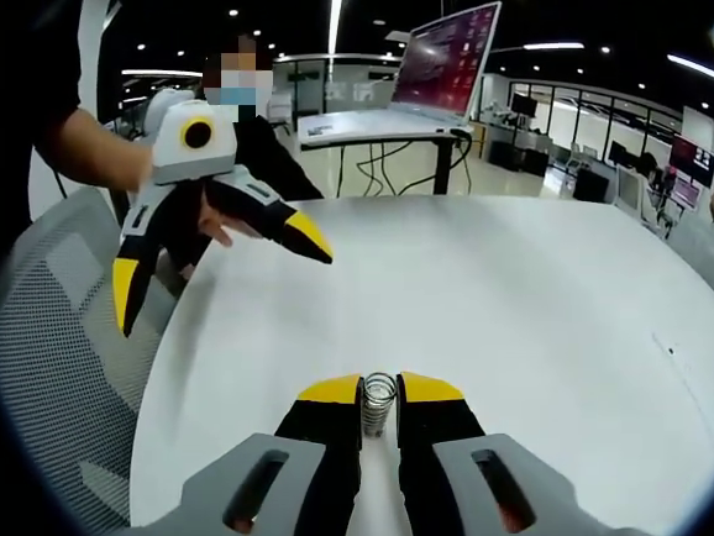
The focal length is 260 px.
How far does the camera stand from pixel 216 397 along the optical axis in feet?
0.543

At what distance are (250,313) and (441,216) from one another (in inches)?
13.06

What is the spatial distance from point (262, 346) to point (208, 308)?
88 millimetres

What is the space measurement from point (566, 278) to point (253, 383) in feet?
1.265

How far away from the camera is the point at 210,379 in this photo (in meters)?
0.177

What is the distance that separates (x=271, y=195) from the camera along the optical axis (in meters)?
0.208

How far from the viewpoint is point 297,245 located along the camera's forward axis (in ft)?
0.650

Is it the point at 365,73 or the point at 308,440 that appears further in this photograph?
the point at 365,73

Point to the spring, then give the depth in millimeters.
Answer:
[377, 414], 123 millimeters

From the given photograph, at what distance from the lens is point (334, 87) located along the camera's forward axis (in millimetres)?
4569

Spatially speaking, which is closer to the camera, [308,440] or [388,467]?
[308,440]

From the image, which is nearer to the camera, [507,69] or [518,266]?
[518,266]

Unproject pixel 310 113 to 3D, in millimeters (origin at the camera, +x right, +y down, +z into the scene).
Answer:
(-1031, -3289, 4838)

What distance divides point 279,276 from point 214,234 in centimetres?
8.9

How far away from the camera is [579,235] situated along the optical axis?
0.382 m

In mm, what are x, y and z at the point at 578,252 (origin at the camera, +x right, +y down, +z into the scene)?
(376, -24, 328)

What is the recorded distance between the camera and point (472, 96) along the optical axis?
29.2 centimetres

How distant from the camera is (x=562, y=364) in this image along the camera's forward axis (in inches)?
6.81
